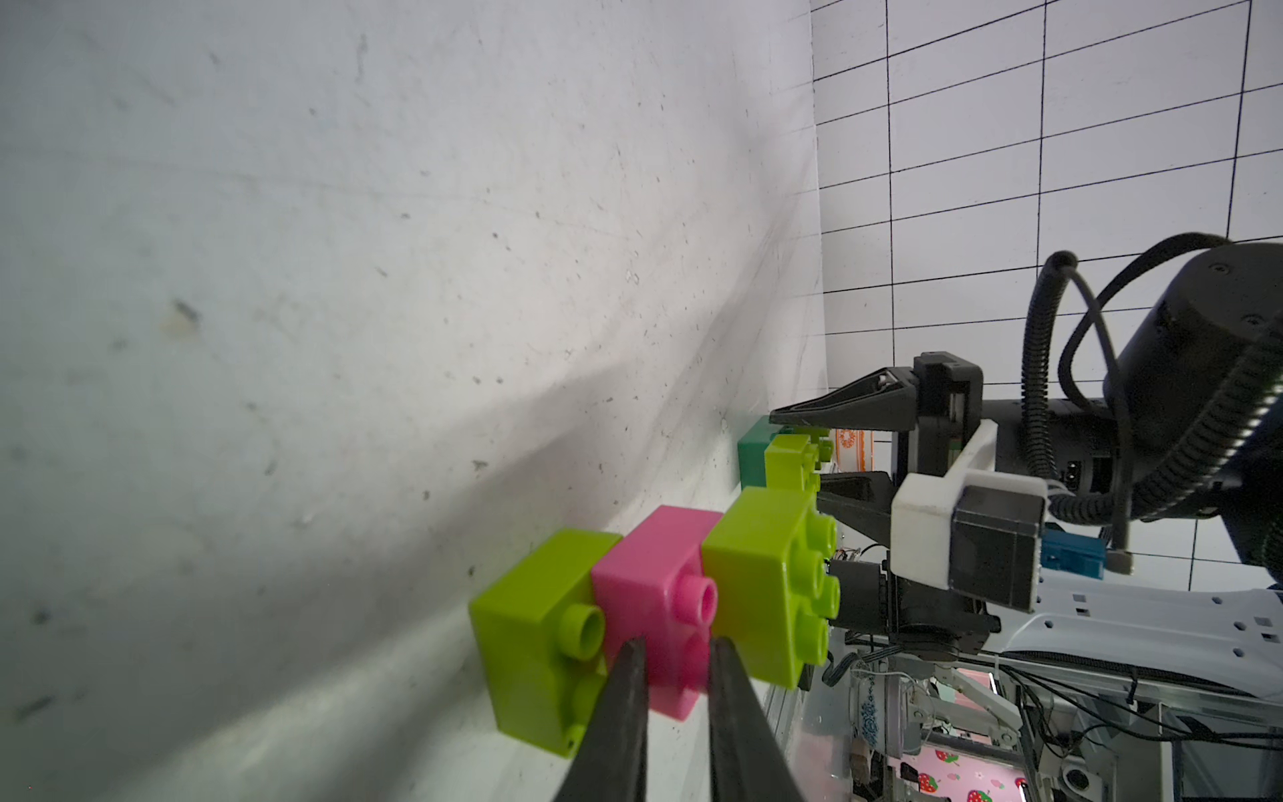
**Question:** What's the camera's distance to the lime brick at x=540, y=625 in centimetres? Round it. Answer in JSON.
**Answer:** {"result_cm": 8}

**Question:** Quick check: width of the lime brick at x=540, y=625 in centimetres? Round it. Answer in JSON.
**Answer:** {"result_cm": 3}

